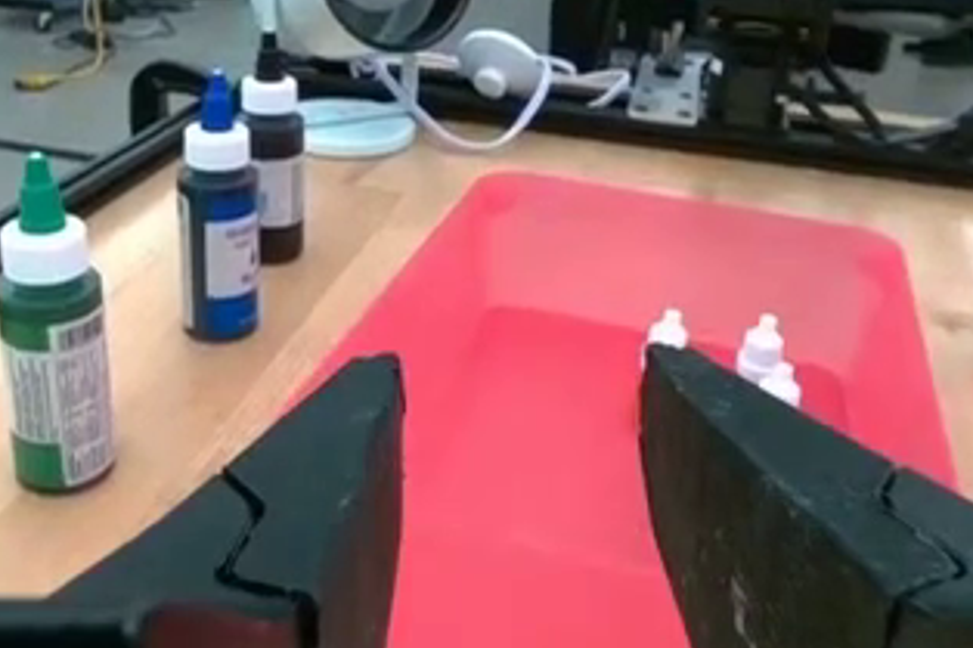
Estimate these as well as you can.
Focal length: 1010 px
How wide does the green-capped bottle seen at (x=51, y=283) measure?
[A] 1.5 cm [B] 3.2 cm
B

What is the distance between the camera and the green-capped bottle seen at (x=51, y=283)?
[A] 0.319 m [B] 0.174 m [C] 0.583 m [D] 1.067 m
A

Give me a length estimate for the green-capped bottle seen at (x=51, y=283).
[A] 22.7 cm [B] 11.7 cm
B

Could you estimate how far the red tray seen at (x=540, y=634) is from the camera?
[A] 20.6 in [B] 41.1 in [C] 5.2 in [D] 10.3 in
D

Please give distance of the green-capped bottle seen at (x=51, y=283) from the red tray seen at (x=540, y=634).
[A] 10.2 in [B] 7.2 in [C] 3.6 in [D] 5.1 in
B

